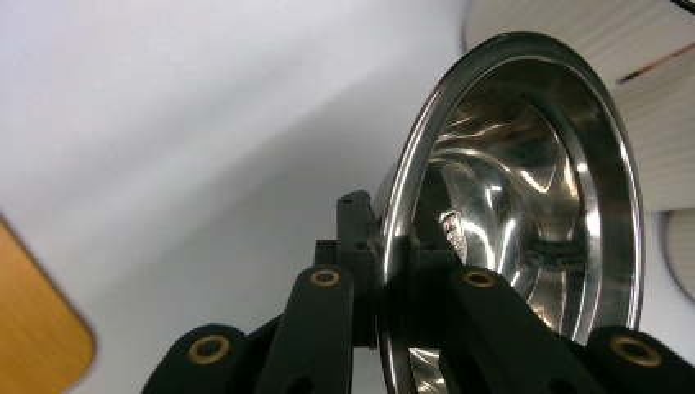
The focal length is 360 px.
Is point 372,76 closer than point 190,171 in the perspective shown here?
No

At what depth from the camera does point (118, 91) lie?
0.537 ft

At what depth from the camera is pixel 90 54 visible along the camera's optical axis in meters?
0.16

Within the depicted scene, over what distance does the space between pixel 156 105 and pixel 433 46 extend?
157 mm

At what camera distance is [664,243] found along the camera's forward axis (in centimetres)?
23.5

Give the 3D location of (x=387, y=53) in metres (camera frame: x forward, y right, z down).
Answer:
(0.205, 0.023, -0.083)

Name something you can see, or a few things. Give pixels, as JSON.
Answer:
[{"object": "bowl", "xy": [526, 204]}]

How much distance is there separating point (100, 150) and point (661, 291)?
0.33 metres

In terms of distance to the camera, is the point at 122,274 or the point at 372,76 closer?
the point at 122,274

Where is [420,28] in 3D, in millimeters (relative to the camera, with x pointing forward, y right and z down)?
(214, 44, -102)

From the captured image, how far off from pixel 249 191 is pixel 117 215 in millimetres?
57

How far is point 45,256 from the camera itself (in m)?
0.14

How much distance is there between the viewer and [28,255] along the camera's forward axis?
5.60 inches

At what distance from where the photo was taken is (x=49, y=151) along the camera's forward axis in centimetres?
15.2

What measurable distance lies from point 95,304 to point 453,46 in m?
0.23

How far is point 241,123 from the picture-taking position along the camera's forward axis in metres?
0.18

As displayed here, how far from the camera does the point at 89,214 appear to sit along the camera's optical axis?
0.499 ft

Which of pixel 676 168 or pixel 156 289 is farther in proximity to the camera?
pixel 676 168
